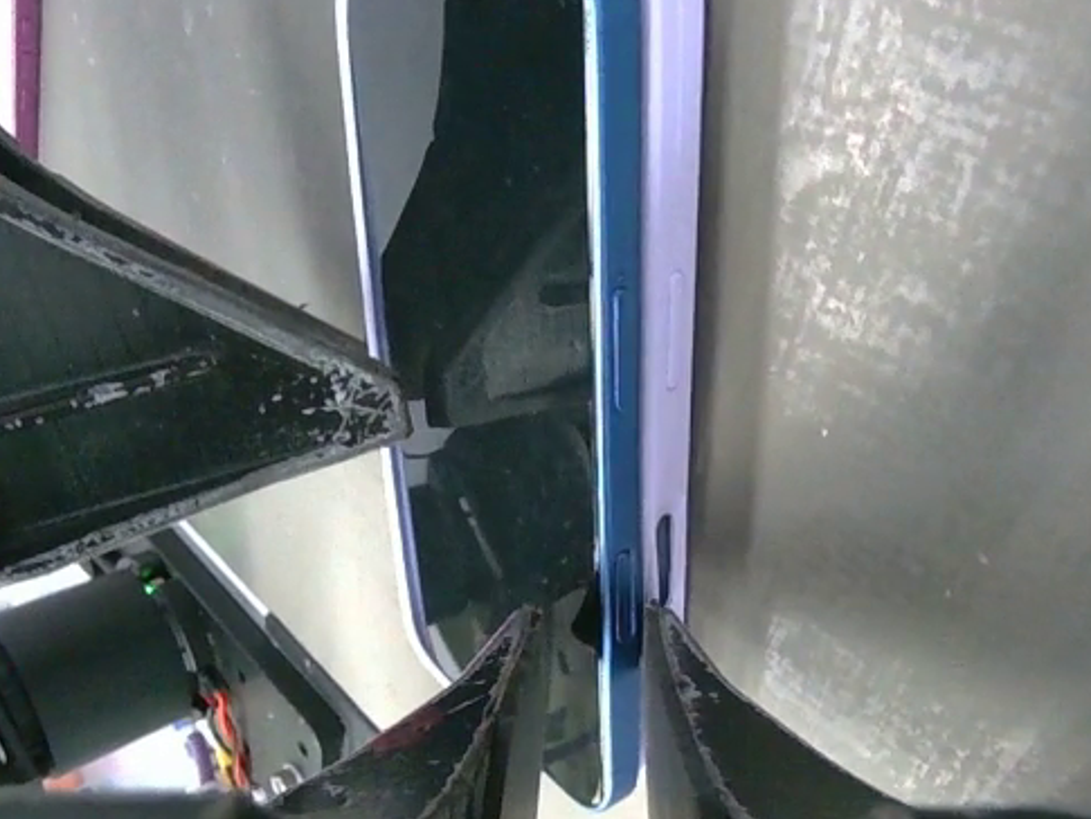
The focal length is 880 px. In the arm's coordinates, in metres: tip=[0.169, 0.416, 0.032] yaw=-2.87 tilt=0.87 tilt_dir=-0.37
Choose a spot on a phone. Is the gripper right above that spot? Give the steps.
Phone: at (491, 73)
Where the gripper would land: (607, 620)
Error right in the picture ≈ -0.024 m
Error up in the picture ≈ 0.086 m
Picture right, in the arm's axes = (cos(yaw), sin(yaw)) = (cos(-2.87), sin(-2.87)) = (-0.963, -0.268)
Picture up, in the arm's axes = (-sin(yaw), cos(yaw)) = (0.268, -0.963)
Move = error right × picture right + error up × picture up = -0.024 × (-0.963, -0.268) + 0.086 × (0.268, -0.963) = (0.046, -0.076) m
Target = tip + move = (0.169, 0.416) + (0.046, -0.076) = (0.215, 0.340) m
Length of the move = √(0.046² + (-0.076)²) = 0.089 m
Lined up (within 0.02 m)? 0.089 ≥ 0.02, so no
